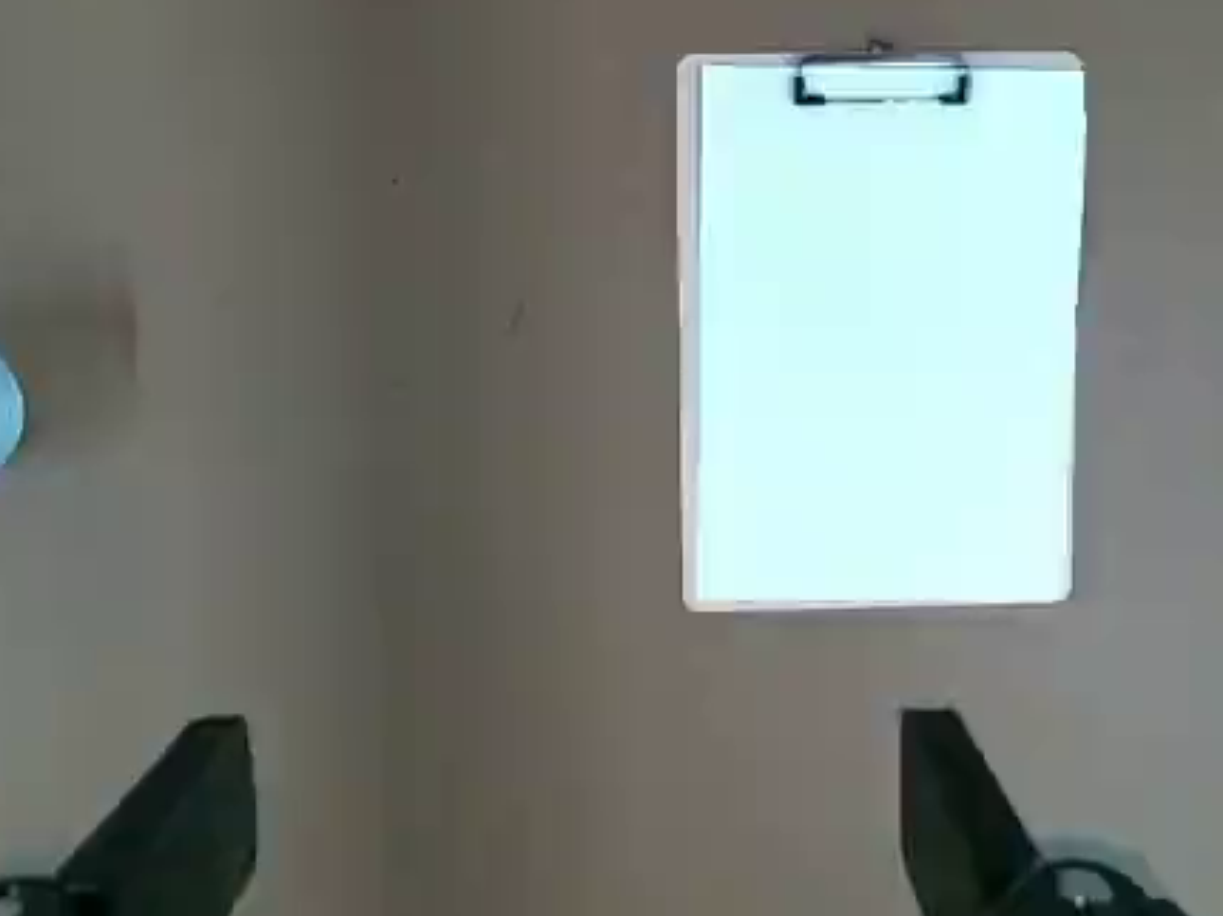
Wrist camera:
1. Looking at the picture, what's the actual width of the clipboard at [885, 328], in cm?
22.1
